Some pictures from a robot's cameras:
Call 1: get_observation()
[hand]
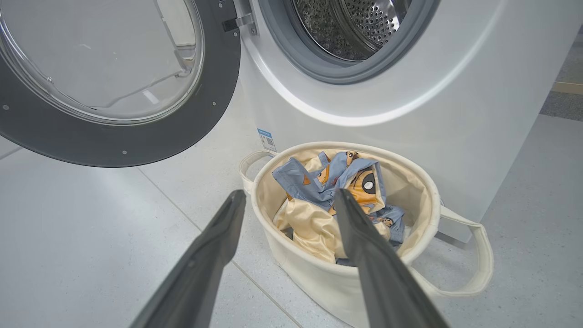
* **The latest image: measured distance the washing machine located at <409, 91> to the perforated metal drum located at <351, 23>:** 49.4 cm
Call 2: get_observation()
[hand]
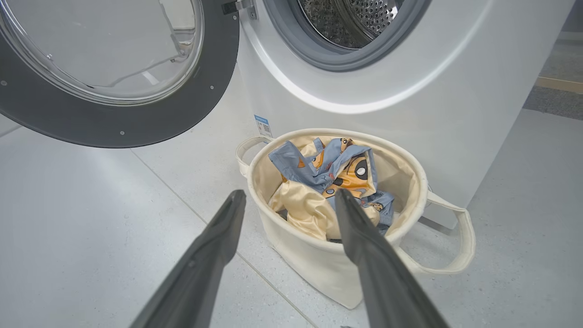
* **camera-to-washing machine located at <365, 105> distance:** 44.3 cm
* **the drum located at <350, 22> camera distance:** 71.6 cm
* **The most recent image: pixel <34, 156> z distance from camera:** 114.1 cm
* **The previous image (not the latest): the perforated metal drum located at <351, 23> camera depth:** 71.6 cm
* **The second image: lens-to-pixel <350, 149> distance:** 42.8 cm
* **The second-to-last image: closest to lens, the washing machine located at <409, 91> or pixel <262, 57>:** The washing machine located at <409, 91>
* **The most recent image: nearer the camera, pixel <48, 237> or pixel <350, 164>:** Pixel <350, 164>
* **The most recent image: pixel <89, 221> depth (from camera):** 72.5 cm
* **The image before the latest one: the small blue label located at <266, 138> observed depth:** 74.4 cm
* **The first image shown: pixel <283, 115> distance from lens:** 59.9 cm
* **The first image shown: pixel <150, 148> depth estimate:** 46.5 cm
